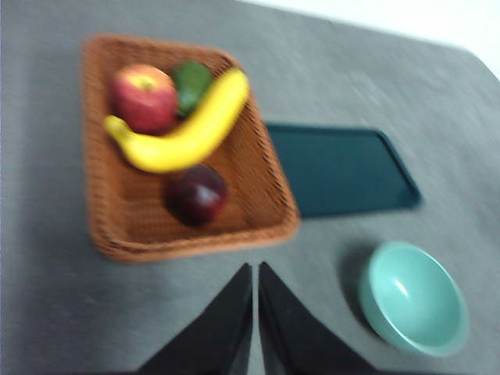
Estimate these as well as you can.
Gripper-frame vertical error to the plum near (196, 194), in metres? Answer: down: 0.052
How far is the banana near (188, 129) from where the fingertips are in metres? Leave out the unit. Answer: 0.296
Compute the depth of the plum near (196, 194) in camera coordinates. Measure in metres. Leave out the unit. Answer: 0.333
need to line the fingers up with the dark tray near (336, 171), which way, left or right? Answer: right
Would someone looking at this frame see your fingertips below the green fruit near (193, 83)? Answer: yes
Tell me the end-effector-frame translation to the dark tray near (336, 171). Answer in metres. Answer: right: 0.117; down: 0.089; forward: 0.392
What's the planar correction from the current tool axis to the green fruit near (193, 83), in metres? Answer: left: 0.075; up: 0.040
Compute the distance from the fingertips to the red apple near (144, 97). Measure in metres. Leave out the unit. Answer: 0.294
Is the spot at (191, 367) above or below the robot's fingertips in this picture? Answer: below
